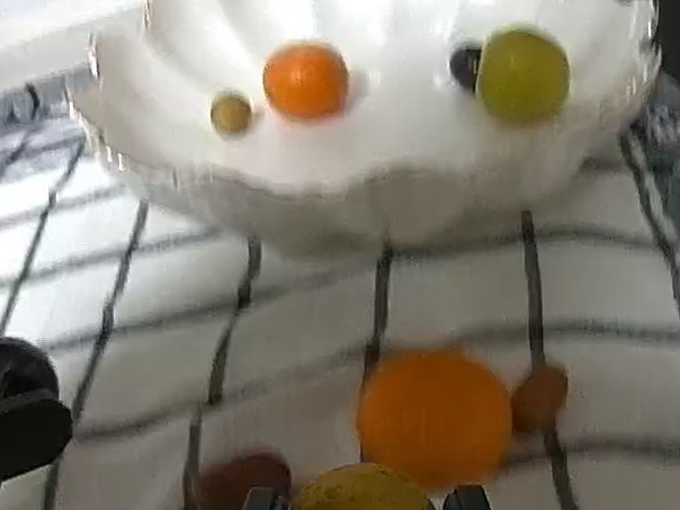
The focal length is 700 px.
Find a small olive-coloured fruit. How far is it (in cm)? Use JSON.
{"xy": [520, 85], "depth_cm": 30.3}
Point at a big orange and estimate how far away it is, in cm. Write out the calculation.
Location: (432, 415)
Opposite edges: (357, 419), (511, 419)
Apparent size = 511 − 357 = 154 px
Physical size ≈ 4.6 cm
Distance = focal length × physical size ÷ apparent size = 700 × 4.6 ÷ 154 = 20.9 cm
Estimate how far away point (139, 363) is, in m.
0.268
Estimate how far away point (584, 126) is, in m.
0.225
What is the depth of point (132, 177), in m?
0.254
